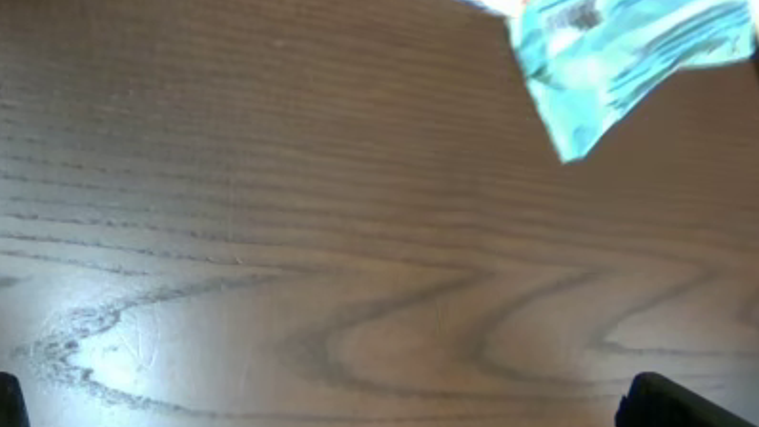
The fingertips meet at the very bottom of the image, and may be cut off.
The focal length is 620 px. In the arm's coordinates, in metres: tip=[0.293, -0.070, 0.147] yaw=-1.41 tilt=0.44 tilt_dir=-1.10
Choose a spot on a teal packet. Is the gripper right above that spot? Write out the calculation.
Teal packet: at (637, 16)
Spot straight below the gripper: (143, 155)
Error right in the picture ≈ 0.204 m
Error up in the picture ≈ 0.049 m
Picture right, in the arm's axes = (cos(yaw), sin(yaw)) = (cos(-1.41), sin(-1.41)) = (0.160, -0.987)
Picture up, in the arm's axes = (-sin(yaw), cos(yaw)) = (0.987, 0.160)
Move = error right * picture right + error up * picture up = 0.204 * (0.160, -0.987) + 0.049 * (0.987, 0.160) = (0.081, -0.194) m
Target = tip + move = (0.293, -0.070) + (0.081, -0.194) = (0.374, -0.264) m
Distance to move = sqrt(0.081^2 + (-0.194)^2) = 0.210 m
Lined up (within 0.02 m)? 0.210 >= 0.02, so no
